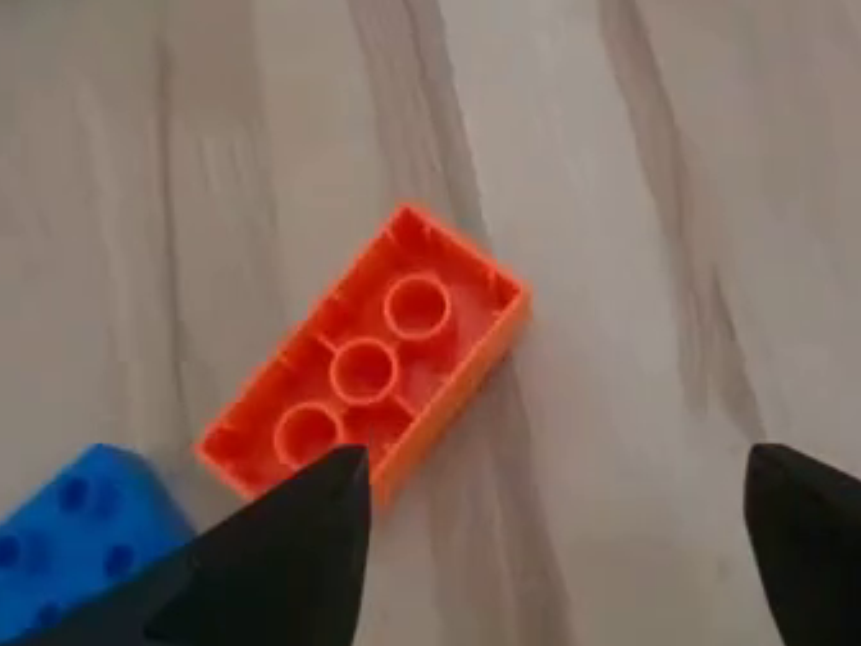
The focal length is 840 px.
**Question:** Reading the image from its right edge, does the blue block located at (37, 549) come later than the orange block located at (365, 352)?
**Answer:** Yes.

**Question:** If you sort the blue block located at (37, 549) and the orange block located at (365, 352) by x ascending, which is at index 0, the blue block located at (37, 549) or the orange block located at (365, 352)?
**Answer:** The blue block.

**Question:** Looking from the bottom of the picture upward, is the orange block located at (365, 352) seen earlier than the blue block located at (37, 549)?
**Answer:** No.

